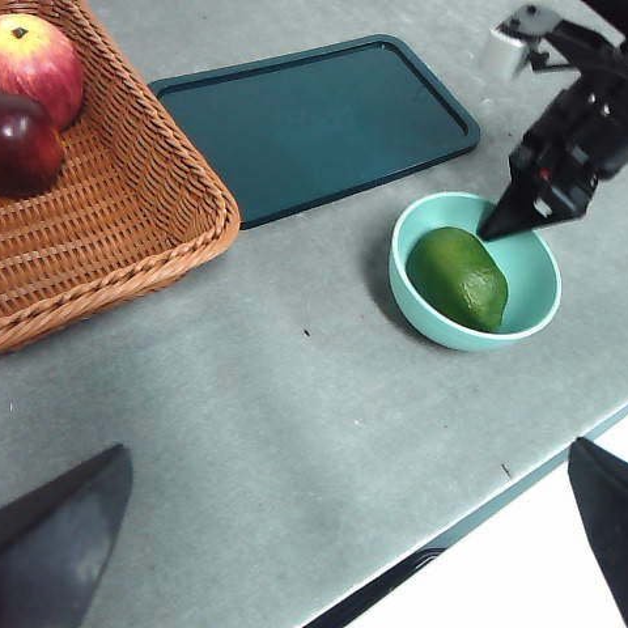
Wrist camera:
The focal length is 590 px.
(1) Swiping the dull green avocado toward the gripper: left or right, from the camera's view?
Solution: left
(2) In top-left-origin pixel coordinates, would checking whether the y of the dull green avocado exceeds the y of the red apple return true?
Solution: yes
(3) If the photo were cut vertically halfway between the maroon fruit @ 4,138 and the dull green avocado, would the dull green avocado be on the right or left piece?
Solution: right
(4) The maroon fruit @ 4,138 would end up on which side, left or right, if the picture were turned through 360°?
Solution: left
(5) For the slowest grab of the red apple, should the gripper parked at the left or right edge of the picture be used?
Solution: right
